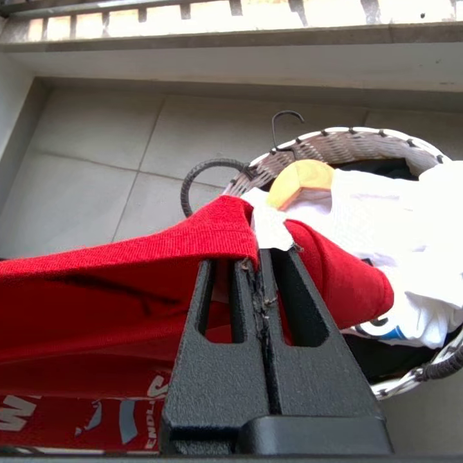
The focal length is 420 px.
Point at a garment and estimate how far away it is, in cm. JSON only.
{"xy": [442, 224], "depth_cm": 46.5}
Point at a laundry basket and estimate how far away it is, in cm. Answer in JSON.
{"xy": [339, 145], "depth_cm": 60.5}
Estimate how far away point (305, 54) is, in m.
0.822
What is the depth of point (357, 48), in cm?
74.6
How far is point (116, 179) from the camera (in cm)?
130.1
